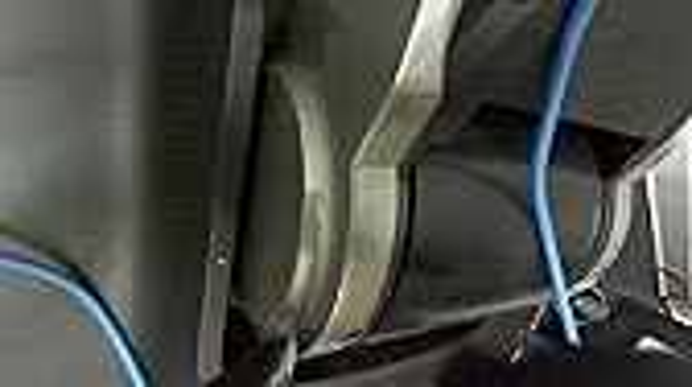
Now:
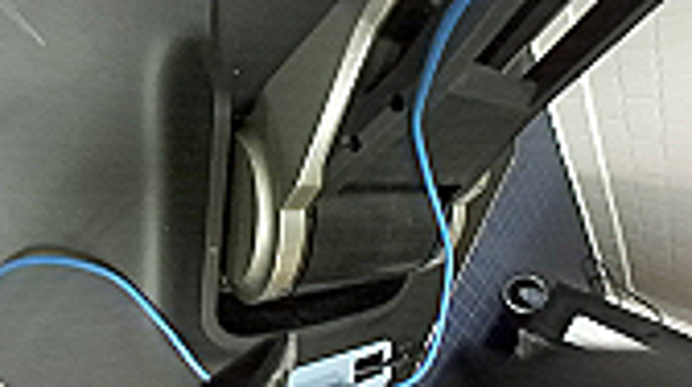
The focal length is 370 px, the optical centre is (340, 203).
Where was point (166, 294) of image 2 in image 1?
[146, 321]
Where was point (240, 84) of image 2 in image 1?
out of view
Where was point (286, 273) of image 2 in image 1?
[346, 326]
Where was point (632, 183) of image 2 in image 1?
out of view
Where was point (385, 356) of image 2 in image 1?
out of view
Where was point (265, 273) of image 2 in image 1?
[308, 321]
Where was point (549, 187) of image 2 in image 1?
hidden
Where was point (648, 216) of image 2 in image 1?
out of view
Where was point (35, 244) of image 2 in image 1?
out of view
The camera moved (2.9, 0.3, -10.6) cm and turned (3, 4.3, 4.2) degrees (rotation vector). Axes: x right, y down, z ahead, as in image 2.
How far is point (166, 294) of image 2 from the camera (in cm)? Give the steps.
Same point in image 1: (146, 321)
Lens distortion: small
Without the rotation = (146, 321) rotated by (-3, -4.3, -4.2) degrees = (115, 364)
Shift in y = 364 - 294 = 70 px
Pixels from centre = 364 - 203 = 161 px
Depth = (focal length × move down - pixels from centre × move ahead) / shift = (370 × 0.3 - 161 × (-10.6)) / 70 = (111 - (-1706.6)) / 70 = 1817.6 / 70 = 26.0 cm
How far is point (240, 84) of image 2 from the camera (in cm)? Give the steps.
Same point in image 1: out of view, so can't triangulate
Depth ≈ 30.8 cm
